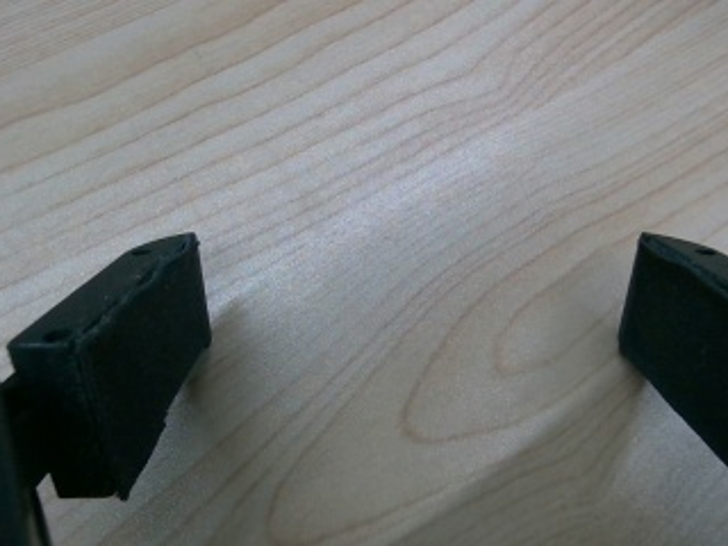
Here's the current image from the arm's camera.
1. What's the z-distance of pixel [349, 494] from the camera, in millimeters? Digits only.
90
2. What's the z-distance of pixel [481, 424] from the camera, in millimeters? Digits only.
94
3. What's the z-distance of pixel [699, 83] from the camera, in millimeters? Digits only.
127
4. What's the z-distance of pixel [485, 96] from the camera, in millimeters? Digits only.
126
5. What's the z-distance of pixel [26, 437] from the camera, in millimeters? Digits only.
59
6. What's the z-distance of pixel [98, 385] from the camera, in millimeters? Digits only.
63
